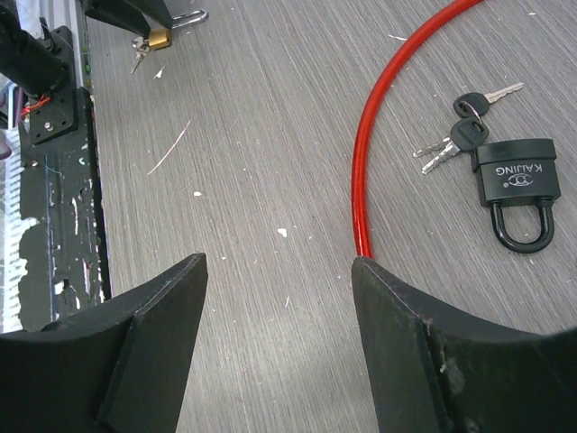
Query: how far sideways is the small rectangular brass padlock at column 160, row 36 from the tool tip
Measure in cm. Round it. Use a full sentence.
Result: The lateral move that lines the hand up with the small rectangular brass padlock at column 160, row 36 is 16 cm to the left.
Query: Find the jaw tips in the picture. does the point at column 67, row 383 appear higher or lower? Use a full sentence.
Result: The point at column 67, row 383 is lower in the picture.
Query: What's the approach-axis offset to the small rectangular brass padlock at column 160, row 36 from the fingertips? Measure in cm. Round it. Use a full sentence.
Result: Counting only the direction the gripper points, the small rectangular brass padlock at column 160, row 36 is ahead of the jaw tips by 40 cm.
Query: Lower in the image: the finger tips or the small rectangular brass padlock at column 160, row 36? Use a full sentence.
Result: In the image, the finger tips appear lower than the small rectangular brass padlock at column 160, row 36.
